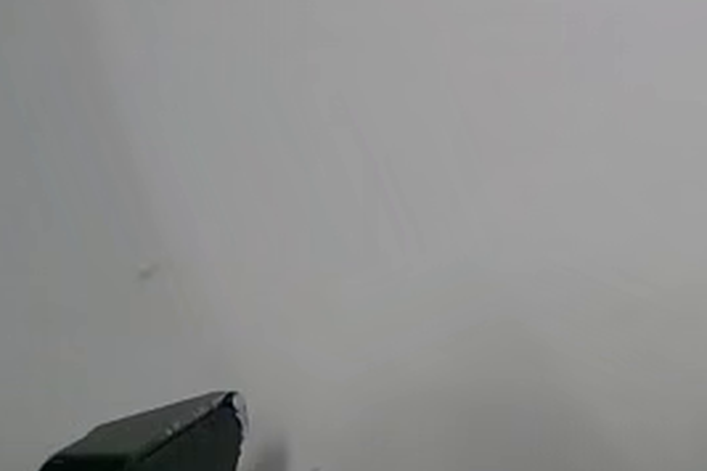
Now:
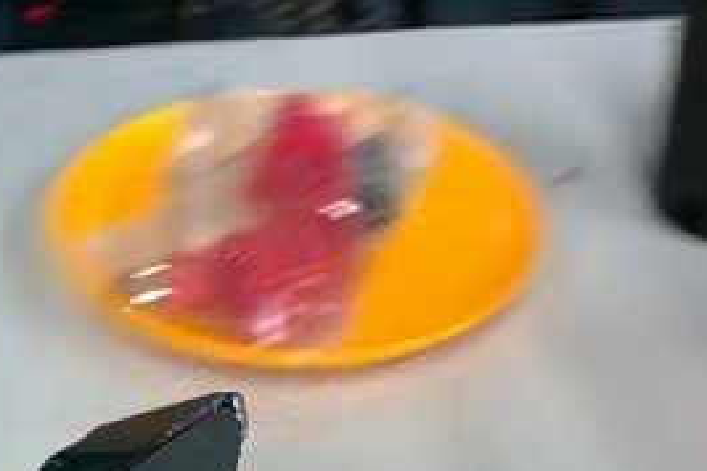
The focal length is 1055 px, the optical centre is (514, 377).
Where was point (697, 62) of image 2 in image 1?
out of view
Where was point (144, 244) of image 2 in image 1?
out of view
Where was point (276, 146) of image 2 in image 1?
out of view
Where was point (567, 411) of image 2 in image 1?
out of view
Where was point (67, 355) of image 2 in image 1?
out of view
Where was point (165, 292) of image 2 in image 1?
out of view
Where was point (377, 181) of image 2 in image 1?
out of view
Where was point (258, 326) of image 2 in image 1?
out of view
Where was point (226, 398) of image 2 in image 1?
on the gripper
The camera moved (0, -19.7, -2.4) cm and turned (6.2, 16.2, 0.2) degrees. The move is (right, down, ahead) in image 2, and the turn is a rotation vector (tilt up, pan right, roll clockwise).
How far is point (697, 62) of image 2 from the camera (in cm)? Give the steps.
Same point in image 1: out of view, so can't triangulate
Depth by eye ≈ 38.9 cm
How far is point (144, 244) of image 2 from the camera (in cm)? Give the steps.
Same point in image 1: out of view, so can't triangulate
Depth by eye ≈ 36.6 cm
